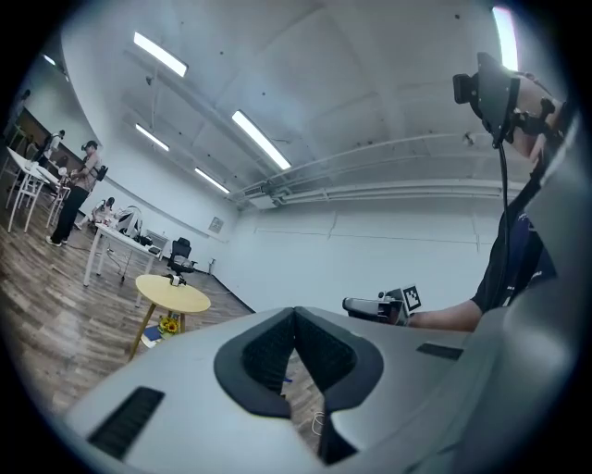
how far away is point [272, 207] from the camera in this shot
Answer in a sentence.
Measured from the camera, point [272, 207] is 463.6 cm away.
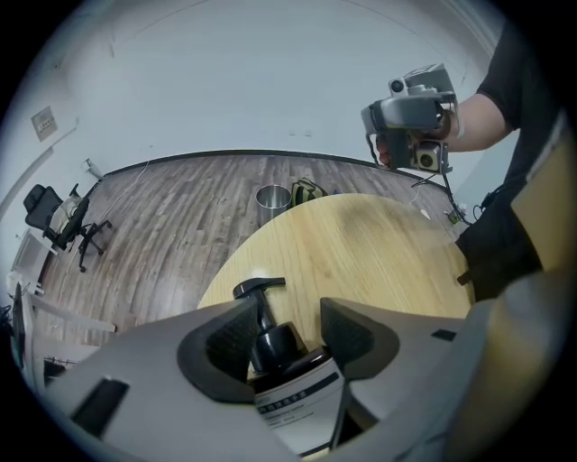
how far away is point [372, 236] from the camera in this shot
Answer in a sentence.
Measured from the camera, point [372, 236] is 21.8 cm away.
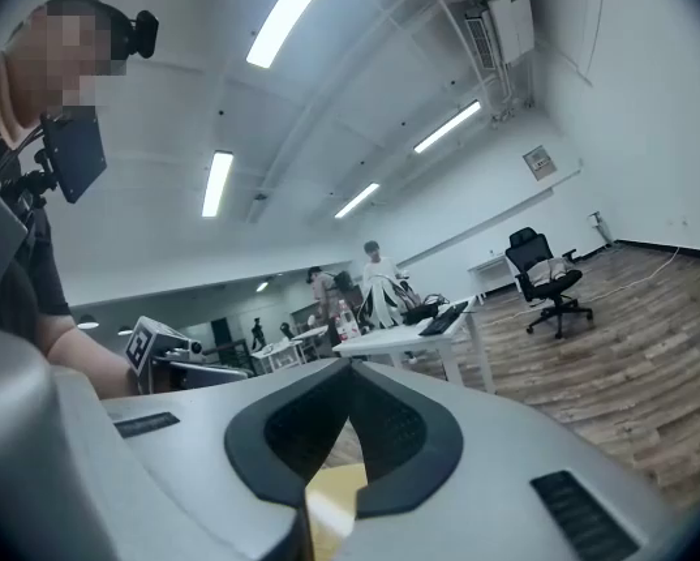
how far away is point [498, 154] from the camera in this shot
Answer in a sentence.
Measured from the camera, point [498, 154] is 298.1 cm away.
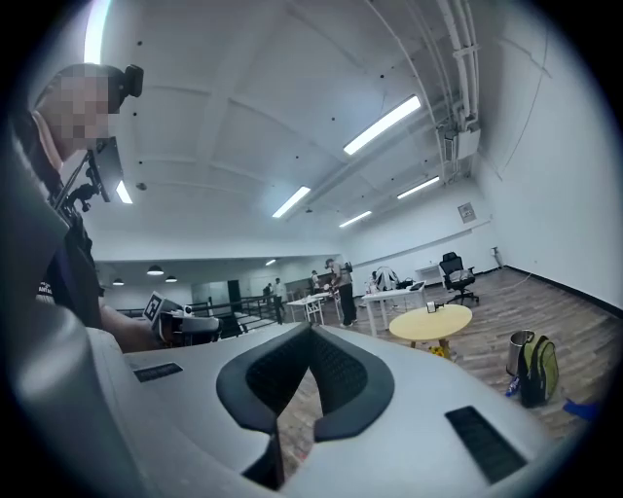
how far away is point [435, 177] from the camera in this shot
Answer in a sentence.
Measured from the camera, point [435, 177] is 284.7 cm away.
